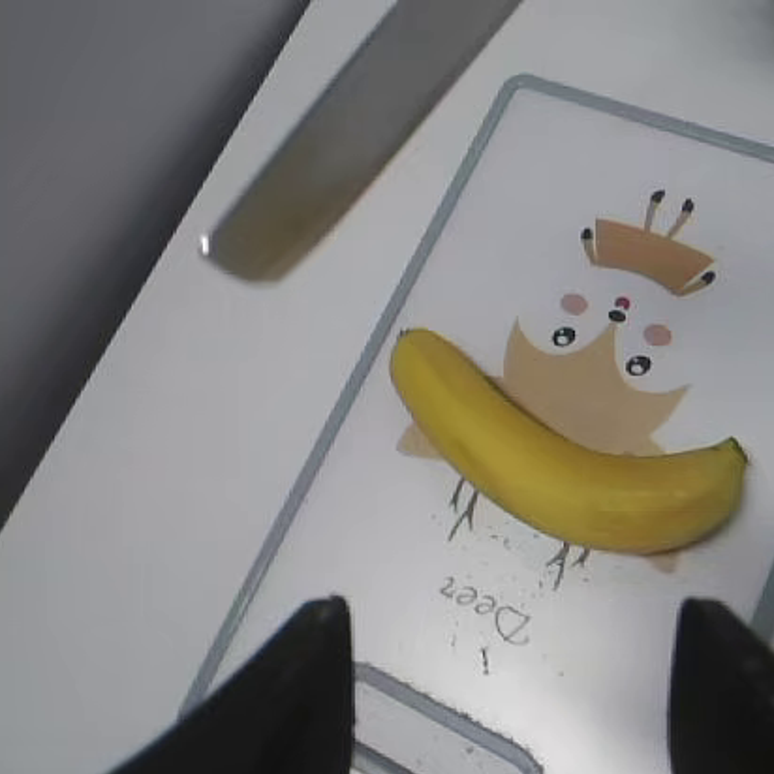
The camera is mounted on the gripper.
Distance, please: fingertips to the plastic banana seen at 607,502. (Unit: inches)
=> 9.6 inches
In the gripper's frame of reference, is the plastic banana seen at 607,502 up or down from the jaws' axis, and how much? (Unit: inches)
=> down by 3.3 inches
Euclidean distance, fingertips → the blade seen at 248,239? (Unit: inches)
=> 15.7 inches
